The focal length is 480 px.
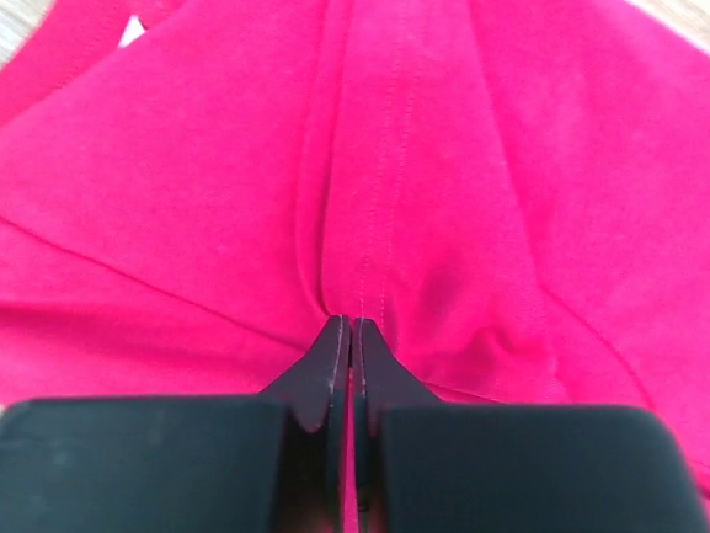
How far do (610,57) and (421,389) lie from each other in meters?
0.137

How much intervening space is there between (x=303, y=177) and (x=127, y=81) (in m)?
0.057

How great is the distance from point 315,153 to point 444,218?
0.044 m

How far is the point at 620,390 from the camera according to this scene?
0.546 ft

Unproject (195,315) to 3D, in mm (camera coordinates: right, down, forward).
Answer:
(-50, 15, 151)

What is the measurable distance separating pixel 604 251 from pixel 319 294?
0.321ft

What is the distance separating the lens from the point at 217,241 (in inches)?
5.90

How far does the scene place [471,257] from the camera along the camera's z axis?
150 millimetres

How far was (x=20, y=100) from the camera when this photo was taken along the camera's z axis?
0.154 m

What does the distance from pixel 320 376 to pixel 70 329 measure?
9.2 cm

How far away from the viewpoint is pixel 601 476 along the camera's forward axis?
0.101ft

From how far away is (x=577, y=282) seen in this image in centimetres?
16.2

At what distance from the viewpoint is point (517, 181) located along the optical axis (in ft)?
0.517

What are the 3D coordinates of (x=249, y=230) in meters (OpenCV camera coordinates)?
(-0.033, -0.011, 0.150)

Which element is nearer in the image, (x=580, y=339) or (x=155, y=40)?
(x=155, y=40)

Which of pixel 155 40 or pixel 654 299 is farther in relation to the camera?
pixel 654 299

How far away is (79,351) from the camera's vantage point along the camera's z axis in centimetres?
14.4

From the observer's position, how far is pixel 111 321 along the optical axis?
0.145 m

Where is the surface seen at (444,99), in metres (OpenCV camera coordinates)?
(0.027, -0.051, 0.147)
